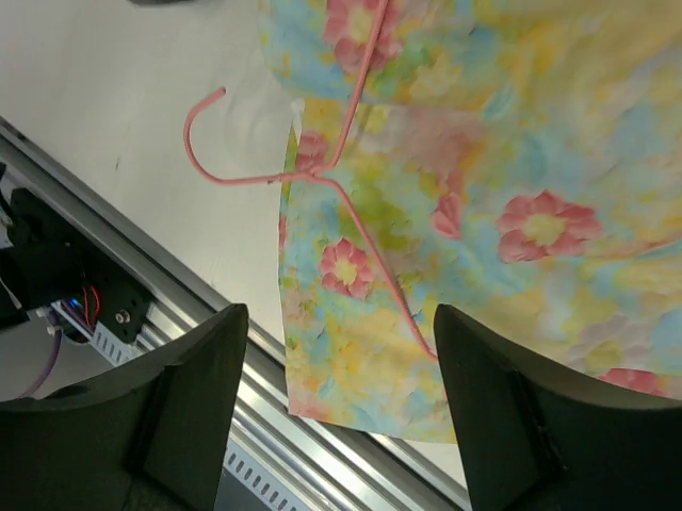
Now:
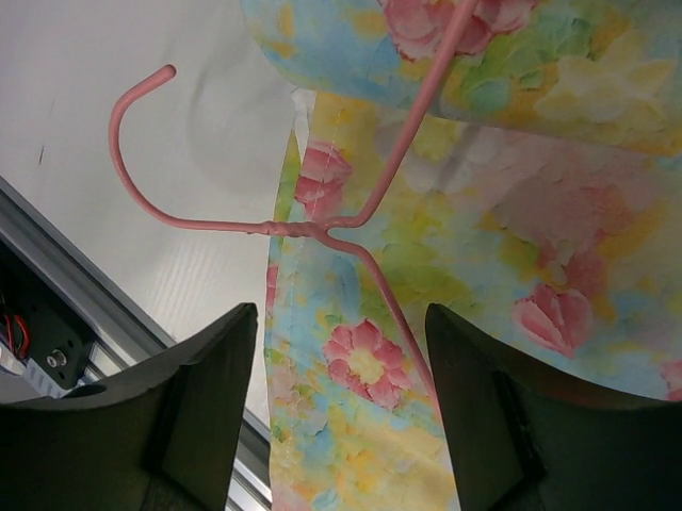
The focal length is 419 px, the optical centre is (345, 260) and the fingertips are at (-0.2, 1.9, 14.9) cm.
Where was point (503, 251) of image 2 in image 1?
[420, 184]
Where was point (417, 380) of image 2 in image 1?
[377, 271]
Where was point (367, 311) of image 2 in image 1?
[344, 232]
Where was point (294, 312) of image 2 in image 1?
[298, 245]
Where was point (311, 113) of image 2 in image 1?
[302, 113]
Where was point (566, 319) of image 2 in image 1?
[452, 212]
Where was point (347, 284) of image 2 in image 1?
[331, 218]
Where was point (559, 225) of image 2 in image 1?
[442, 159]
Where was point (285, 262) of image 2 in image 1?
[290, 212]
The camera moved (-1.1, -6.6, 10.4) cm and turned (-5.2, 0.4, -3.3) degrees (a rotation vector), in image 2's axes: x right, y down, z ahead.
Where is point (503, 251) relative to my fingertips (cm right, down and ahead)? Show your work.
Same point in image 1: (420, 184)
Lens distortion: small
With the camera's turn undone = (420, 184) rotated by (5.2, -0.4, 3.3) degrees = (424, 149)
Disparity in y = 149 - 251 = -102 px
Pixels from centre = 149 - 260 = -111 px
Depth = (focal length * move down - pixels from centre * move ahead) / disparity = (419 * (-6.6) - (-111) * 10.4) / (-102) = (-2765.4 - (-1154.4)) / (-102) = -1611 / (-102) = 15.8 cm
Right of the camera = (x - centre x) * depth / focal length = (503 - 345) * 15.8 / 419 = 6.0 cm
Down from the camera = (y - centre y) * depth / focal length = (251 - 260) * 15.8 / 419 = -0.3 cm
Offset = (right, down, depth) - fingertips = (6.0, -0.3, 15.8) - (-0.2, 1.9, 14.9) = (6.2, -2.2, 0.9) cm
Between the fingers? no
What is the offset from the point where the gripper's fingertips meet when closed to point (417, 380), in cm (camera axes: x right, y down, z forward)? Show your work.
Same point in image 1: (377, 271)
Lens distortion: small
With the camera's turn undone = (377, 271) rotated by (5.2, -0.4, 3.3) degrees = (375, 235)
Disparity in y = 235 - 380 = -145 px
Pixels from centre = 235 - 260 = -25 px
Depth = (focal length * move down - pixels from centre * move ahead) / disparity = (419 * (-6.6) - (-25) * 10.4) / (-145) = (-2765.4 - (-260)) / (-145) = -2505.4 / (-145) = 17.3 cm
Right of the camera = (x - centre x) * depth / focal length = (417 - 345) * 17.3 / 419 = 3.0 cm
Down from the camera = (y - centre y) * depth / focal length = (380 - 260) * 17.3 / 419 = 5.0 cm
Offset = (right, down, depth) - fingertips = (3.0, 5.0, 17.3) - (-0.2, 1.9, 14.9) = (3.2, 3.1, 2.4) cm
Between the fingers? no
